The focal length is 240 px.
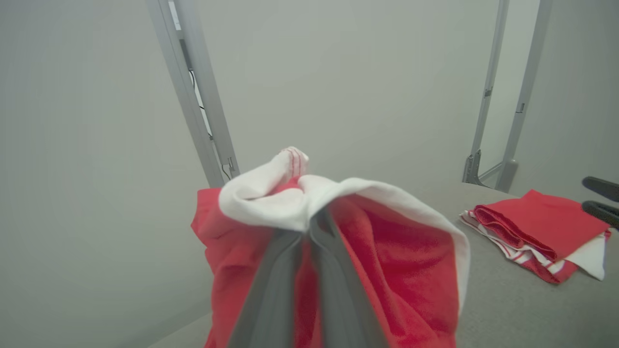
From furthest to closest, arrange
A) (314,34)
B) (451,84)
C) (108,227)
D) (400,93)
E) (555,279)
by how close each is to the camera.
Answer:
(451,84) > (400,93) > (314,34) > (108,227) > (555,279)

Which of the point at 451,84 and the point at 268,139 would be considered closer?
the point at 268,139

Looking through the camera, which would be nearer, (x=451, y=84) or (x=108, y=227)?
(x=108, y=227)

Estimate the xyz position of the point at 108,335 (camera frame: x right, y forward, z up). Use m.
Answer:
(-0.455, 0.521, -0.380)

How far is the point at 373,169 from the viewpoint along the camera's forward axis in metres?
0.793

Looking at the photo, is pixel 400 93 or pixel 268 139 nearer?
pixel 268 139

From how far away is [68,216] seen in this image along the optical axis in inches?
16.31

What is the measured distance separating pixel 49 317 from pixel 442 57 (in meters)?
1.208

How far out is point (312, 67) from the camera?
1.876 ft

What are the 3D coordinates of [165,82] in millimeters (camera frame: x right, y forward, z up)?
(-259, 430, 158)

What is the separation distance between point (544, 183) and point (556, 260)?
758 millimetres

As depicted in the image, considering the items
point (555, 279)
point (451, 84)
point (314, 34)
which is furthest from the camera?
point (451, 84)

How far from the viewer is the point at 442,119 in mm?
873

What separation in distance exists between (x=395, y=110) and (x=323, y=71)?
0.290m

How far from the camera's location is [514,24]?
2.622 ft

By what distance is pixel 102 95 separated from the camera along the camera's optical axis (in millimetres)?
387

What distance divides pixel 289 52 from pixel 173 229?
469 millimetres

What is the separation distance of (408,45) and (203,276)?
2.770 feet

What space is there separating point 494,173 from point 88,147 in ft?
4.376

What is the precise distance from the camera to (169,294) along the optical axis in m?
0.567

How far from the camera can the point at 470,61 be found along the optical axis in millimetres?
839

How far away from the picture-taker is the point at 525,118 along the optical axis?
0.868 meters

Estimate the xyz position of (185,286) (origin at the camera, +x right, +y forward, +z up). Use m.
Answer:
(-0.301, 0.583, -0.288)
